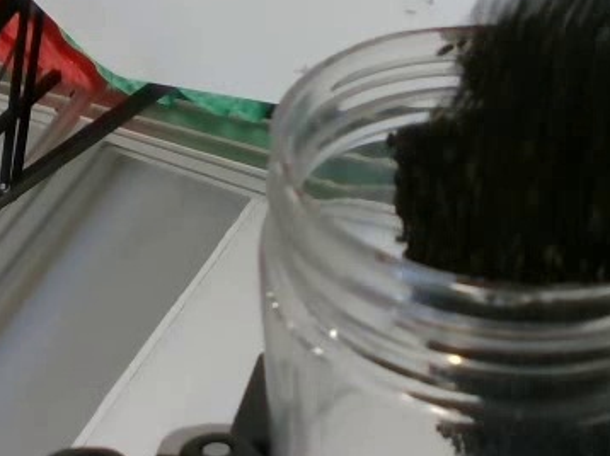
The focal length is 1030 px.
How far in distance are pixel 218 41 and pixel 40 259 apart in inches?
21.89

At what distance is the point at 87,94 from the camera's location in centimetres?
108.4

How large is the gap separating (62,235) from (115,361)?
0.23 meters

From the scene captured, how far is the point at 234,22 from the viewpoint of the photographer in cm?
55.8

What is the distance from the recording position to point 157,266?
0.96m

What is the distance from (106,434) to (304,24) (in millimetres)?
476

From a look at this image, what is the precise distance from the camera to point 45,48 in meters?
1.06

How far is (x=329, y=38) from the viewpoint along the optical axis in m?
0.51

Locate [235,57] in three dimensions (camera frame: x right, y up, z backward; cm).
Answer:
(-4.0, 10.1, -60.0)

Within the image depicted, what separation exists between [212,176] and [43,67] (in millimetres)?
303

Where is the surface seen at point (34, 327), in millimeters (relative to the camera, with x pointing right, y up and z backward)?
(-273, -101, -1029)

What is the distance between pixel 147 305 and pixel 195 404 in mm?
145

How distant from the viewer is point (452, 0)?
41.1 centimetres

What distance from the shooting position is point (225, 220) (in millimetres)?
942

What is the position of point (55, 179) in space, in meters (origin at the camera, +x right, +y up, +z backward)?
(-0.269, 0.053, -1.097)

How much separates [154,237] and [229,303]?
6.33 inches

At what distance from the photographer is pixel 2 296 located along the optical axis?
1072 mm

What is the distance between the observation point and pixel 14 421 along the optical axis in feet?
3.13
